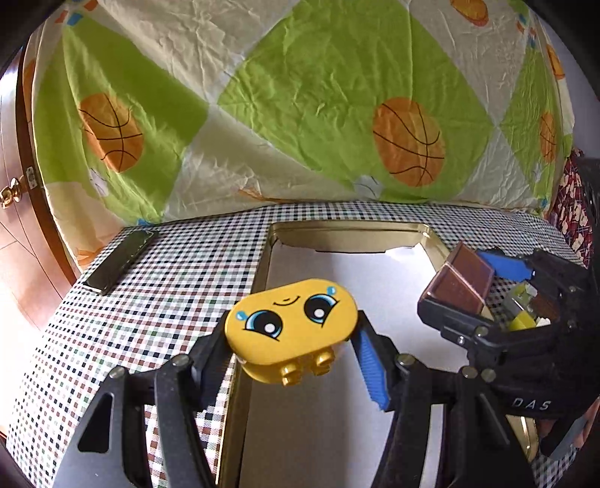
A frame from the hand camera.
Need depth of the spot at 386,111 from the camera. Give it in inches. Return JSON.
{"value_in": 11.2}
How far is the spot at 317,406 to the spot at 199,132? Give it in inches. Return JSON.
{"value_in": 15.1}
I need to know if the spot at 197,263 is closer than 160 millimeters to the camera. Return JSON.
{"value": false}
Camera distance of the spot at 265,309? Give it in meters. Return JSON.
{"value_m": 0.103}
